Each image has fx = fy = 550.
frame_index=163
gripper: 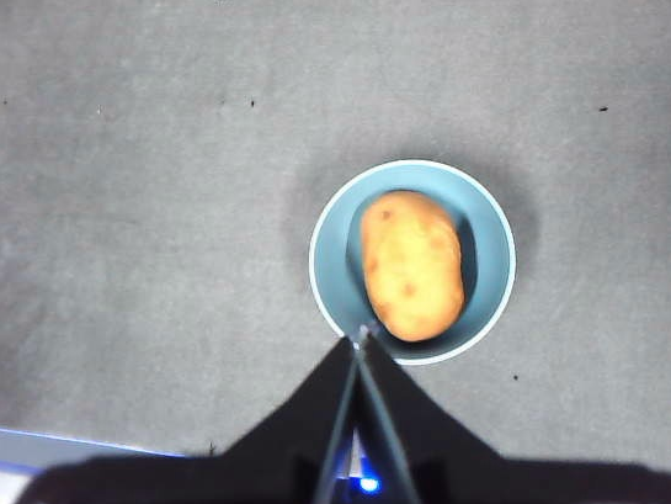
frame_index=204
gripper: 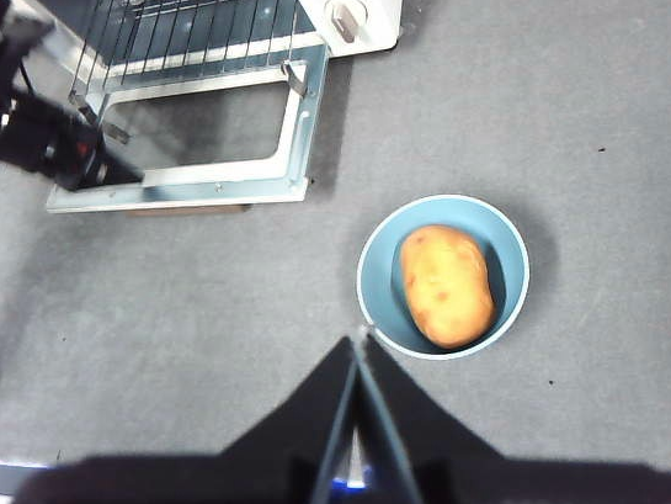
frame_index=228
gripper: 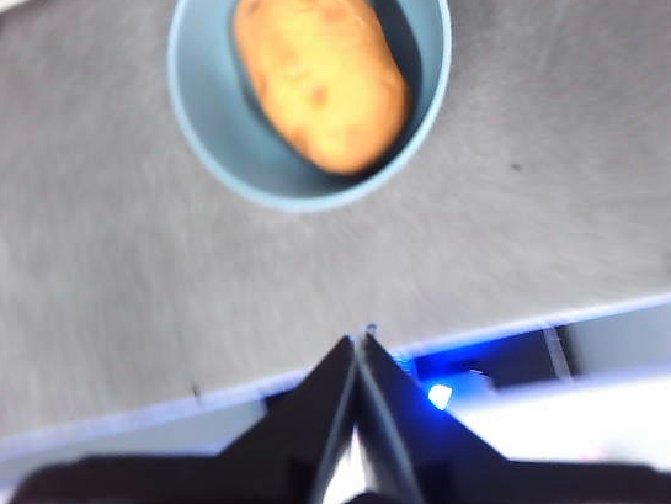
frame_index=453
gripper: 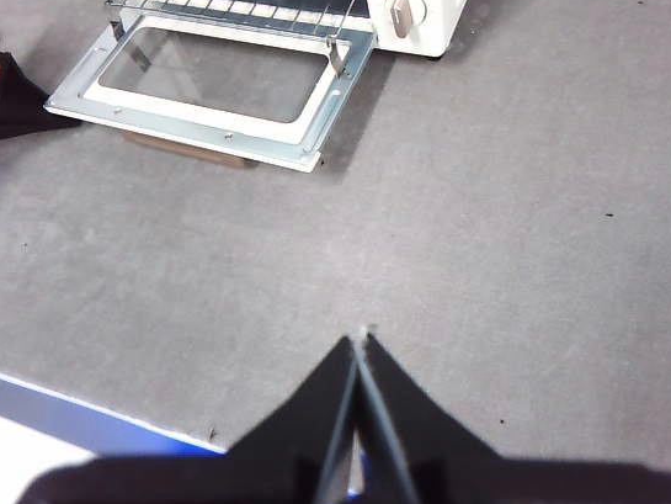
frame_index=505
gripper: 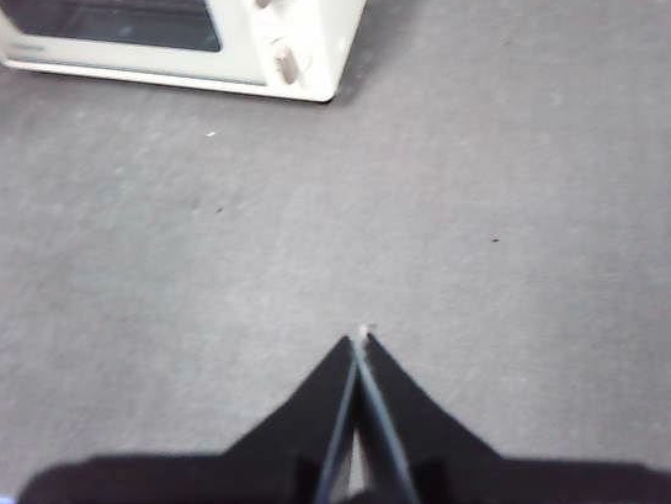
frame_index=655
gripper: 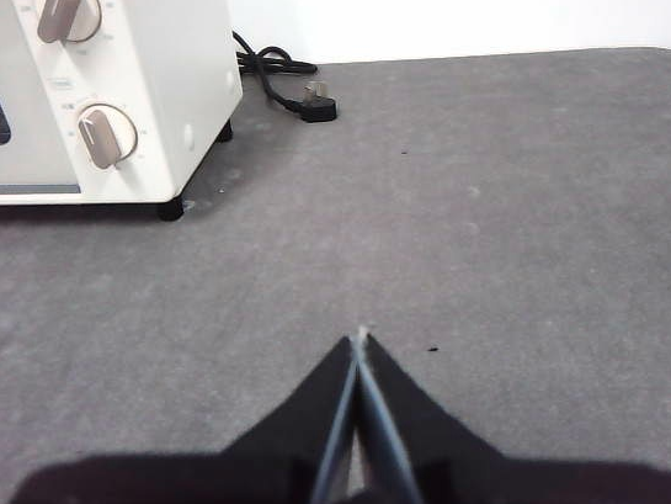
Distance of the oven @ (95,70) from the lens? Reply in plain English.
Roughly 0.330 metres from the viewpoint.
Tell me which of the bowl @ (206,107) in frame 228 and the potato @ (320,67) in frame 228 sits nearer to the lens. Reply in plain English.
The potato, I think.
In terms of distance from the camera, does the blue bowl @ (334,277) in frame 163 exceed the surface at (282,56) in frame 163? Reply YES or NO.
NO
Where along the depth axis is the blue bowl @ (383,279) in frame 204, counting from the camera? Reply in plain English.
Depth: 0.425 metres.
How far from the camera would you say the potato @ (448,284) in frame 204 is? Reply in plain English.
0.373 metres, roughly.
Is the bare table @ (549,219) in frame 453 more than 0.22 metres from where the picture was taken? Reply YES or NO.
YES
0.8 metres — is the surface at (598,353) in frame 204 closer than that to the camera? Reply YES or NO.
YES
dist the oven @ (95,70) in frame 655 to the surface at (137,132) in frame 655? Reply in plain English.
approx 0.042 metres
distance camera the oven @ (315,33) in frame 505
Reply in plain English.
Depth: 0.461 metres.
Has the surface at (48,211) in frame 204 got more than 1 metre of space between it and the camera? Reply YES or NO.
NO
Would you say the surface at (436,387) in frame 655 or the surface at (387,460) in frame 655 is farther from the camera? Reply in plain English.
The surface at (436,387) in frame 655, I'd say.
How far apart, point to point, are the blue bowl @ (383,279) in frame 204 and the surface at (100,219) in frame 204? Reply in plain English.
Roughly 0.338 metres.
